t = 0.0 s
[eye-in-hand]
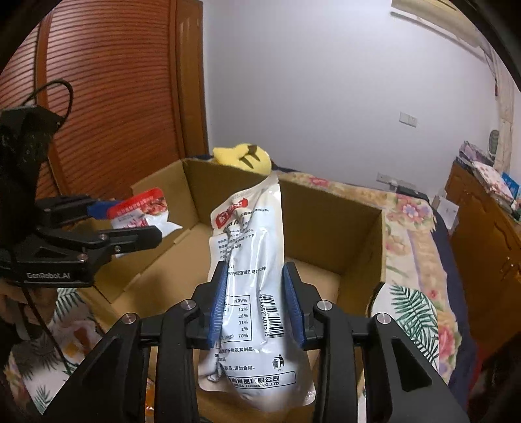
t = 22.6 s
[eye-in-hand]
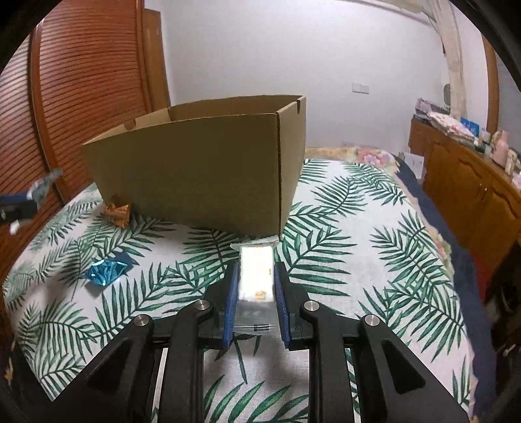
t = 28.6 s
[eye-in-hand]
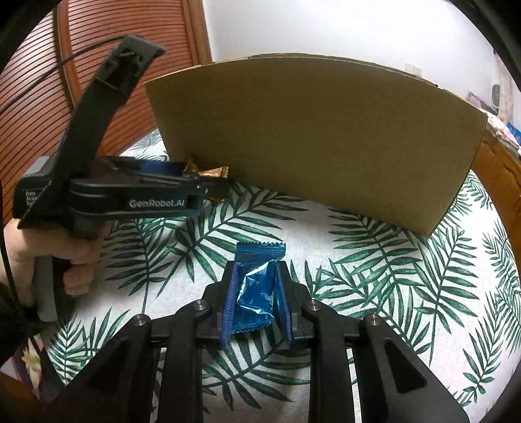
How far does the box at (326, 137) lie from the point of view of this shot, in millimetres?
127 millimeters
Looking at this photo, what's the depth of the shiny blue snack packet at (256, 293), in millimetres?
103 millimeters
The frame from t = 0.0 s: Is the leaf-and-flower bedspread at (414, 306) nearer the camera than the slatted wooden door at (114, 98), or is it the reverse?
the leaf-and-flower bedspread
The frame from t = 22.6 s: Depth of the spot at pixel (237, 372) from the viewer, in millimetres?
103 millimeters
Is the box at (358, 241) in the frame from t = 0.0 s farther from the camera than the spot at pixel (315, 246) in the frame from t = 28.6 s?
yes
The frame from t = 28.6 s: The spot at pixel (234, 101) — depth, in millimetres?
137 millimeters
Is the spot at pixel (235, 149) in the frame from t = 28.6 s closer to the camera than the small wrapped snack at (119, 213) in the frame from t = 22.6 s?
yes
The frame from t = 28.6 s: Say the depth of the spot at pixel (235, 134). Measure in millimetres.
162 millimeters
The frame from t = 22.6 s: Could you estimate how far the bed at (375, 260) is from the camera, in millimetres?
168 millimeters
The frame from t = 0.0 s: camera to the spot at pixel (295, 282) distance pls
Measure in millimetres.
98 millimeters
